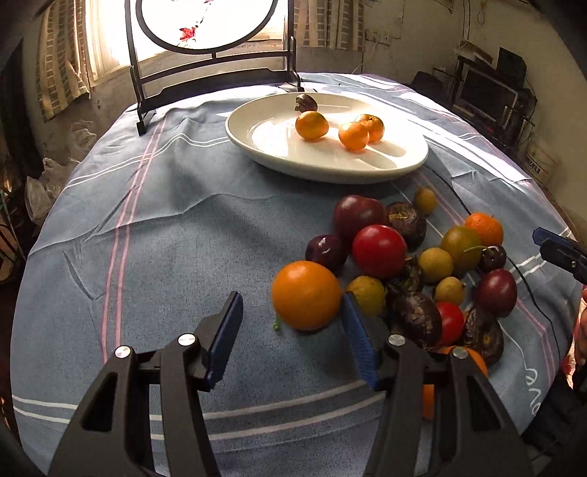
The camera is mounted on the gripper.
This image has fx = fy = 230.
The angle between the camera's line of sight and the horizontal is 51°.
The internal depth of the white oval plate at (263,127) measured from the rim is 0.03 metres.
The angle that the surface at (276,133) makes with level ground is 5°.
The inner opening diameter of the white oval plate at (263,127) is 0.25 metres.
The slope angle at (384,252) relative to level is 38°.
